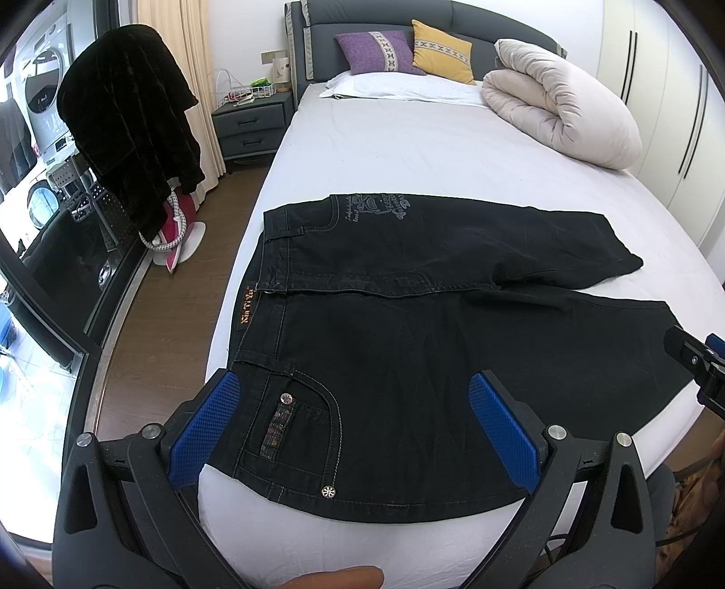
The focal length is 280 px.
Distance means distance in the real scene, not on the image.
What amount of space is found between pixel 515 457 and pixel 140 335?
64.70 inches

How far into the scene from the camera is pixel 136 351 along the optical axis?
1.12 meters

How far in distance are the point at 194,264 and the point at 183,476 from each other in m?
1.71

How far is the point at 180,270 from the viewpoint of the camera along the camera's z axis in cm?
145.2

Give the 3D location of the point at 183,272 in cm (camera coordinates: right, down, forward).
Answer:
(-103.3, -16.0, 144.3)

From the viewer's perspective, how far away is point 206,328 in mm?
1219

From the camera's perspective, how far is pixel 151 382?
3.374 feet

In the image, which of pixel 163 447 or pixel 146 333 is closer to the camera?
pixel 163 447

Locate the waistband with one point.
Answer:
(268, 267)

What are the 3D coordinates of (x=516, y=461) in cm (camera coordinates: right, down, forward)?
(5.2, 5.3, 7.0)

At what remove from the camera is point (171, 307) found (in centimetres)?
128.6

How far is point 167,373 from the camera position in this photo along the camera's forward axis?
1.06 meters

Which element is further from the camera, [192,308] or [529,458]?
[192,308]

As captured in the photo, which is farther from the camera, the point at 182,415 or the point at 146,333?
the point at 146,333

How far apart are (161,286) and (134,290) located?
0.675 feet

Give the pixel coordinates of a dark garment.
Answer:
(132, 118)

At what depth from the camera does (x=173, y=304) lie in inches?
51.10

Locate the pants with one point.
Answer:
[408, 340]

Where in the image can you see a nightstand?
[252, 120]

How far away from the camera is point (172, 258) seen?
4.603 feet
